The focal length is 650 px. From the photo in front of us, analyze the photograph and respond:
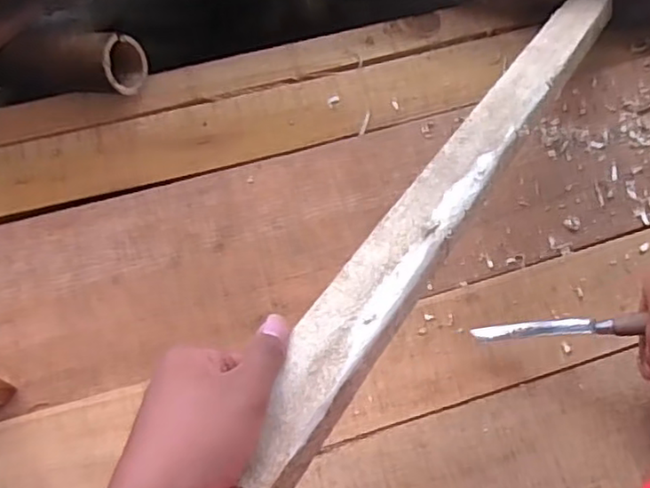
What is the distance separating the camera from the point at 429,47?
0.785 meters

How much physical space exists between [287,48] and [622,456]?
1.911ft

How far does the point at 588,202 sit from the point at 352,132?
0.887 feet

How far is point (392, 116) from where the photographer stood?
745mm

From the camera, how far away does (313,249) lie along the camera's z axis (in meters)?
0.674

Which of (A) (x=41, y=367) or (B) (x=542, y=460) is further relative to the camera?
(A) (x=41, y=367)

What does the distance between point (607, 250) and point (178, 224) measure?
0.443m

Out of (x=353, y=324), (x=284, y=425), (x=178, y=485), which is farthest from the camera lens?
(x=353, y=324)

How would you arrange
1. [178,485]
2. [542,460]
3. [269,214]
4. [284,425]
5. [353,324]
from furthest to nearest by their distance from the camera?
1. [269,214]
2. [542,460]
3. [353,324]
4. [284,425]
5. [178,485]

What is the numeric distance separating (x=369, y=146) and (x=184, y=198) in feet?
0.673

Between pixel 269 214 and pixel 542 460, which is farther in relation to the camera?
pixel 269 214

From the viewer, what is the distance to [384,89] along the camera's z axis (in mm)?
762

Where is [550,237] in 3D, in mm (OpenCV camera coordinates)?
(236, -6, 648)

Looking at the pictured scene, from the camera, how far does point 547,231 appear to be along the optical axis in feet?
2.138

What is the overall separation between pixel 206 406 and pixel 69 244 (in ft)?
1.363

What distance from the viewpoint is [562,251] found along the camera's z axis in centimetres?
64.2

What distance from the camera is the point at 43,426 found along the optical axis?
2.011ft

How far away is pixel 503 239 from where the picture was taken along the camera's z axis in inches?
25.75

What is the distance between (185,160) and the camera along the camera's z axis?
737 mm

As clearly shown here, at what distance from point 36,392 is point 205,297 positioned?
173 millimetres

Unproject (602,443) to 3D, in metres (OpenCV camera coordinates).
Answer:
(0.248, 0.178, 0.548)

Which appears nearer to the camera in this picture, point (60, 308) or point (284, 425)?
point (284, 425)

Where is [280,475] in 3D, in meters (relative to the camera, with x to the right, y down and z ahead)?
(-0.022, 0.120, 0.342)
